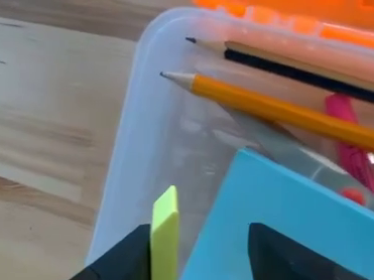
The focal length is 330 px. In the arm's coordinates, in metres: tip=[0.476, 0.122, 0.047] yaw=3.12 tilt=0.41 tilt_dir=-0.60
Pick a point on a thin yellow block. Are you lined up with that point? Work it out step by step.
Thin yellow block: at (163, 266)
Where the gripper would land: (221, 217)
Gap right in the picture ≈ -0.008 m
Gap up in the picture ≈ -0.004 m
Picture right, in the arm's axes = (cos(yaw), sin(yaw)) = (cos(3.12), sin(3.12)) = (-1.000, 0.022)
Picture up, in the arm's axes = (-sin(yaw), cos(yaw)) = (-0.022, -1.000)
Move = gap right × picture right + gap up × picture up = -0.008 × (-1.000, 0.022) + (-0.004) × (-0.022, -1.000) = (0.008, 0.004) m
Target = tip + move = (0.476, 0.122) + (0.008, 0.004) = (0.484, 0.126) m
Distance to move = √(0.008² + 0.004²) = 0.009 m
Lined up (within 0.02 m)? 0.009 < 0.02, so yes
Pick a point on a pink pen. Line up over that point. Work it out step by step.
Pink pen: at (356, 163)
Where the gripper would land: (221, 217)
Gap right in the picture ≈ 0.049 m
Gap up in the picture ≈ 0.024 m
Picture right, in the arm's axes = (cos(yaw), sin(yaw)) = (cos(3.12), sin(3.12)) = (-1.000, 0.022)
Picture up, in the arm's axes = (-sin(yaw), cos(yaw)) = (-0.022, -1.000)
Move = gap right × picture right + gap up × picture up = 0.049 × (-1.000, 0.022) + 0.024 × (-0.022, -1.000) = (-0.050, -0.023) m
Target = tip + move = (0.476, 0.122) + (-0.050, -0.023) = (0.426, 0.099) m
Distance to move = √((-0.050)² + (-0.023)²) = 0.055 m
Lined up to begin with (within 0.02 m)? 0.055 ≥ 0.02, so no
